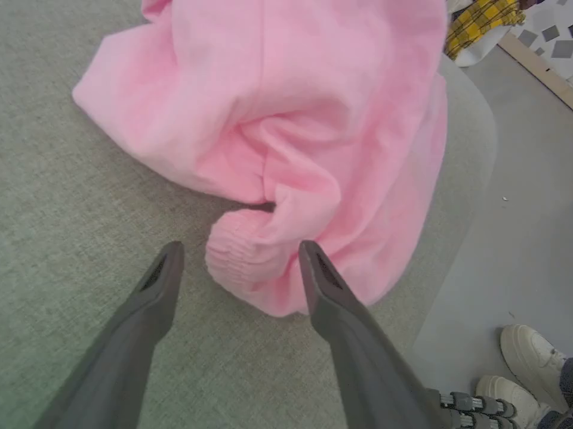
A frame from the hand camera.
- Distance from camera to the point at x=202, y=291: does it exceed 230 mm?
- no
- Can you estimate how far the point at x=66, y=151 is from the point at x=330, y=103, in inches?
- 4.4 in or so.
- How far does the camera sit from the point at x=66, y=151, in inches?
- About 4.5 in.
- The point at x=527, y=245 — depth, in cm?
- The point at x=527, y=245 sits about 78.7 cm away.
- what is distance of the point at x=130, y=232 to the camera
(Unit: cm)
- The depth is 11.4 cm.
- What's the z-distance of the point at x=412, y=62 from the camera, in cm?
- 14.2 cm, roughly.
